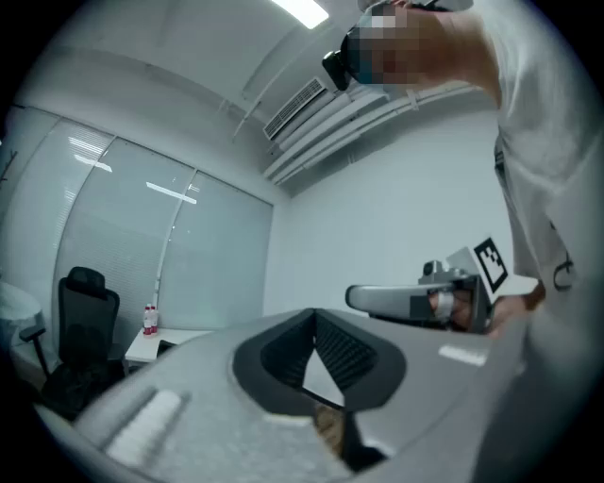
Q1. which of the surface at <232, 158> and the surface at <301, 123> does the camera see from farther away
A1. The surface at <232, 158> is further.

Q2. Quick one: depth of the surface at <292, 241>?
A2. Estimated at 1.80 metres.

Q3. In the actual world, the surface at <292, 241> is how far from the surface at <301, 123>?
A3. I get 1.38 metres.

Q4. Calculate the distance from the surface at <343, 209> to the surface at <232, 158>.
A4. Around 1.47 metres, point to point.

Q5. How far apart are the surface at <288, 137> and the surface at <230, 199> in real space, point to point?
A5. Best guess: 0.97 metres.

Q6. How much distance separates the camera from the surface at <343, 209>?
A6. Roughly 1.39 metres from the viewpoint.

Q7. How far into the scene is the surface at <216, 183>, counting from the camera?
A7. Approximately 1.37 metres.

